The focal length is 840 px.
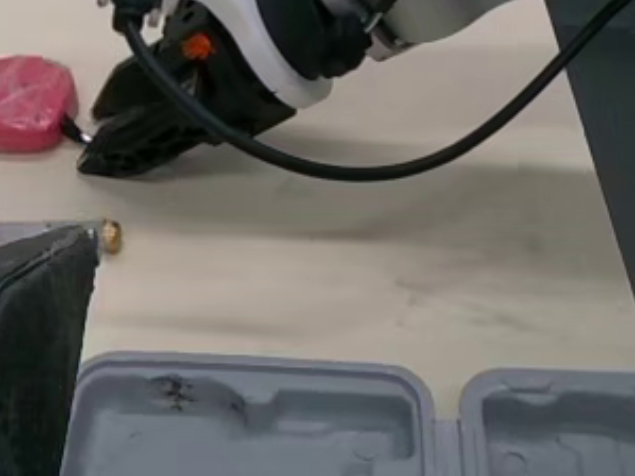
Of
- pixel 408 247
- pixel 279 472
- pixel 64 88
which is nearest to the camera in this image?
pixel 279 472

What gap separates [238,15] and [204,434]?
14.9 cm

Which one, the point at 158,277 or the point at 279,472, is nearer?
the point at 279,472

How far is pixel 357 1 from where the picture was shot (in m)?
0.307

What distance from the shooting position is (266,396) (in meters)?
0.279

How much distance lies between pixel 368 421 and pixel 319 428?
1.6cm

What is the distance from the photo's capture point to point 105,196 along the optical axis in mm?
370

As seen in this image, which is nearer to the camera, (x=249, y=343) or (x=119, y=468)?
(x=119, y=468)

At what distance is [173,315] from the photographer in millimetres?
323

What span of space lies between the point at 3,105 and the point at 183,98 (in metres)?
0.136

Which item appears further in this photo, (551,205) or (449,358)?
(551,205)

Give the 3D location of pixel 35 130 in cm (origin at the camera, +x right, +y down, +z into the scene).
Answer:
(-13.0, -5.0, 38.4)

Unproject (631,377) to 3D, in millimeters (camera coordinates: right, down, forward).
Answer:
(102, 45, 274)

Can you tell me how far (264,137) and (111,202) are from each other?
7.8 cm

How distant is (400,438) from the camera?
27.7cm

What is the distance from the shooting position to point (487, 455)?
10.16 inches

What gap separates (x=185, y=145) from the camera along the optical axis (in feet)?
1.189

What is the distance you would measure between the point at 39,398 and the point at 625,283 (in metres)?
0.290

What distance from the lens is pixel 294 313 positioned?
1.062 ft

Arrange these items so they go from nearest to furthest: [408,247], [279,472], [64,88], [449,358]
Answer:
[279,472] → [449,358] → [408,247] → [64,88]

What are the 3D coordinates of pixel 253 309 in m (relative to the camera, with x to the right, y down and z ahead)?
(-0.024, 0.027, 0.325)

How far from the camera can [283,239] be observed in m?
0.351
